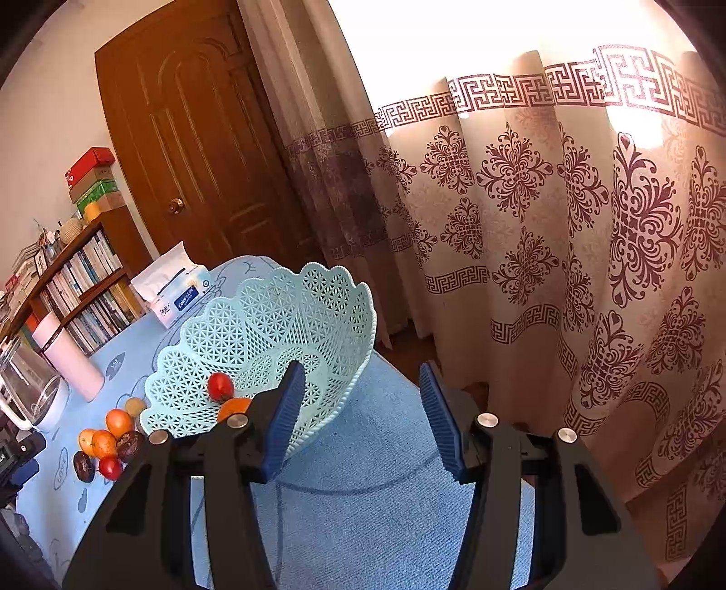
(1) Which sits in front relative to the camera, the spot at (477, 376) or the spot at (296, 341)?
Solution: The spot at (296, 341).
(2) Which sits in front relative to the camera, the spot at (459, 93) or the spot at (267, 425)?
Solution: The spot at (267, 425).
(3) Which sits in front relative to the camera, the spot at (466, 208) or the spot at (500, 198)?
Solution: The spot at (500, 198).
(4) From this vantage point, how far off is the spot at (196, 162)?
Solution: 100.4 cm.
(5) How much is the distance from the spot at (296, 341) to the spot at (477, 376)?
Solution: 73.4 cm.
